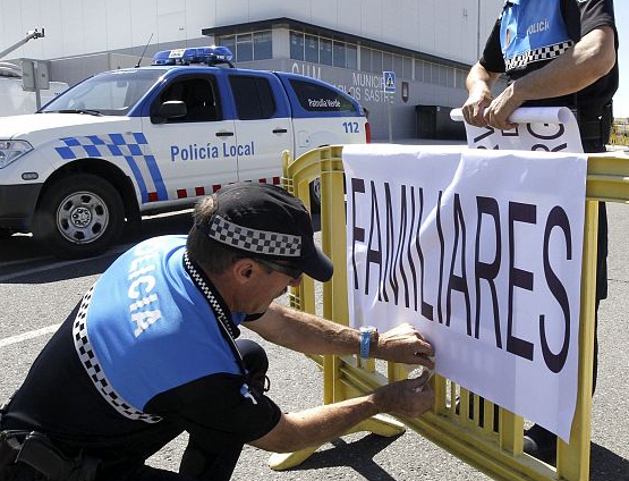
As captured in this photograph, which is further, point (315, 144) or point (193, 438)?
point (315, 144)

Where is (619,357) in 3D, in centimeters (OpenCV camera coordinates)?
(170, 65, 356)

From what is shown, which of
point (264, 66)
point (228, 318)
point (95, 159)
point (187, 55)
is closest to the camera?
point (228, 318)

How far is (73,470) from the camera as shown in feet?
5.45

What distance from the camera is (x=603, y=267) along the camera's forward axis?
2.06 meters

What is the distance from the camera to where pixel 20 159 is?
5.82 m

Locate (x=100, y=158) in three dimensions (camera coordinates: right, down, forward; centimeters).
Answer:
(-200, -77, 628)

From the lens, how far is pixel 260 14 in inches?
1062

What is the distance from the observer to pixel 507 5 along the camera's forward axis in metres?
2.42

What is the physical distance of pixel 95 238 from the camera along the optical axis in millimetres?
6345

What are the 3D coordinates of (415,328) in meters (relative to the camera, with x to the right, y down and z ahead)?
(0.33, 0.29, 2.15)

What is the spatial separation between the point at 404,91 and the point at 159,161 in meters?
12.6

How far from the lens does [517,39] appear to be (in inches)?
94.0

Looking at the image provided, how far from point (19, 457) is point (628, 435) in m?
2.28

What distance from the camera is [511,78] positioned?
2.54 metres

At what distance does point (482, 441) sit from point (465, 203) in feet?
2.36

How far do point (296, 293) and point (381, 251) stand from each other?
0.92 meters

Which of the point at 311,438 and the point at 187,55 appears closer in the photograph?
the point at 311,438

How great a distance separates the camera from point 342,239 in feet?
8.66

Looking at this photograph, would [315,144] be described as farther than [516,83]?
Yes

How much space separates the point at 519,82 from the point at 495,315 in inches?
30.7

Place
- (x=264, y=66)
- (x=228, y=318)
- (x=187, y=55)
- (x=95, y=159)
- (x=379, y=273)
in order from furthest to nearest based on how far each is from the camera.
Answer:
(x=264, y=66) > (x=187, y=55) > (x=95, y=159) > (x=379, y=273) > (x=228, y=318)

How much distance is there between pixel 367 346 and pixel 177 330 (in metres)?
0.81
